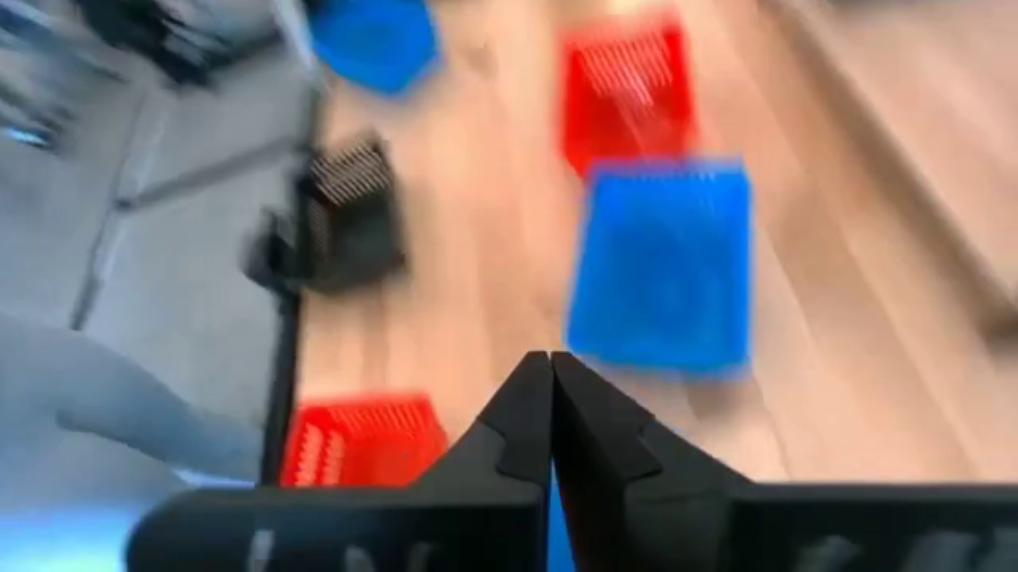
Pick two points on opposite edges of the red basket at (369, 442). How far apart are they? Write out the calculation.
Actual size ~ 11.5 cm
Edge pixels: (290, 440), (446, 440)
Apparent size = 446 - 290 = 156 px
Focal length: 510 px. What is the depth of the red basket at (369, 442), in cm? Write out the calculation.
Distance from the camera = focal length * actual size / apparent size = 510 * 11.5 / 156 = 37.6 cm
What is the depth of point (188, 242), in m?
2.044
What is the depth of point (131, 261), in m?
2.114
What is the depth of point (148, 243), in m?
2.132
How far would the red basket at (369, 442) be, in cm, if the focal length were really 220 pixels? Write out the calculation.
Distance from the camera = focal length * actual size / apparent size = 220 * 11.5 / 156 = 16.2 cm
